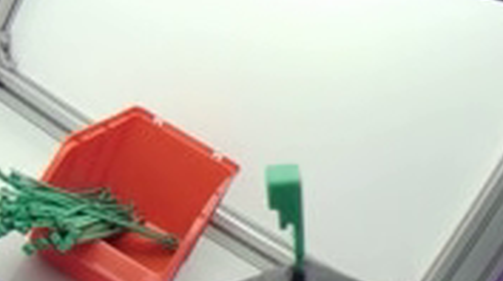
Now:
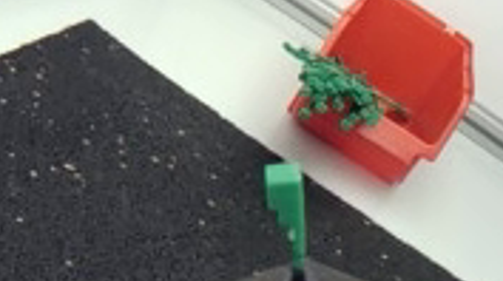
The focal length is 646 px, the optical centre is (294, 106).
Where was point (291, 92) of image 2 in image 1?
hidden
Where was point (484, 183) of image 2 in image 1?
out of view
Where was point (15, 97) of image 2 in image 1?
out of view
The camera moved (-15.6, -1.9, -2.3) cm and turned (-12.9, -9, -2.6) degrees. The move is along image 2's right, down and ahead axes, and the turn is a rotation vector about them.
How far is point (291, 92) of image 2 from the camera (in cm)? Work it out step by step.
Match in image 1: hidden, so can't triangulate
Estimated depth ≈ 69.2 cm
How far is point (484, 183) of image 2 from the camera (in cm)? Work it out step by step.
Match in image 1: out of view, so can't triangulate
Estimated depth ≈ 75.9 cm
